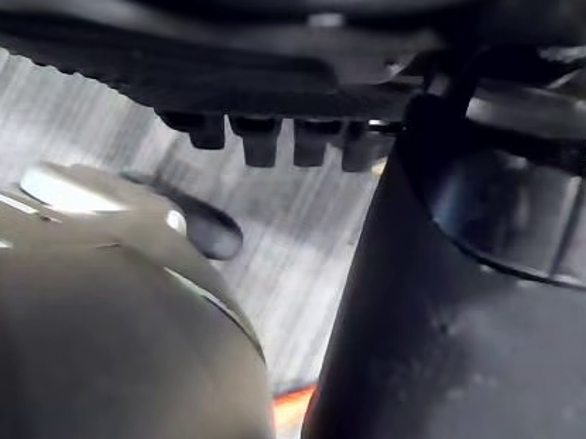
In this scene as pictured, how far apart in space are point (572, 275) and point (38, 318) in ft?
0.352

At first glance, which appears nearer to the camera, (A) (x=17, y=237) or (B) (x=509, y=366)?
(B) (x=509, y=366)

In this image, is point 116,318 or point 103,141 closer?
point 116,318

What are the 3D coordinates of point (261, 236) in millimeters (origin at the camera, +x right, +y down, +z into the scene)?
(-46, 25, 628)

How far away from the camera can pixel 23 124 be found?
1.905 ft

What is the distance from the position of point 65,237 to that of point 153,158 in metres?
0.465

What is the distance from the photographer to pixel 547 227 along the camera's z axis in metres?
0.054

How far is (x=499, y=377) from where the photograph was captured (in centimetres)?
6.1

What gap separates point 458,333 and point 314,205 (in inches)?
22.61

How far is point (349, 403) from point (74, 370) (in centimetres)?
5.8

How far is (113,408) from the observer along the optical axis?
73 mm

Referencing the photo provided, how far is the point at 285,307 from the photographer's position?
64.4 cm

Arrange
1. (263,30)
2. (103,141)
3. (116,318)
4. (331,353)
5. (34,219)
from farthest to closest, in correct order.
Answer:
(103,141) > (34,219) > (116,318) > (331,353) > (263,30)

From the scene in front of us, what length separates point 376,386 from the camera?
64 millimetres

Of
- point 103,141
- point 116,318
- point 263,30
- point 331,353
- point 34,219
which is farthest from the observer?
point 103,141

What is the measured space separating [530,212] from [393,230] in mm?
19

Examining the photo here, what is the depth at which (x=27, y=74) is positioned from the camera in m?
0.576

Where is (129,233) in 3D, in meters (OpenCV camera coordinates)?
(-0.093, 0.008, 0.243)

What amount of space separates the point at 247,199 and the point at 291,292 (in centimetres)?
15.7

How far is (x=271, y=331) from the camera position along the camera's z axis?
0.645m

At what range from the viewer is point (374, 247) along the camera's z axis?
2.71 inches

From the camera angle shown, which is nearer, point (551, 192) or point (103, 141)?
point (551, 192)

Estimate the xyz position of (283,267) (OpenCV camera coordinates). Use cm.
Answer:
(-1.4, 7.3, 63.7)
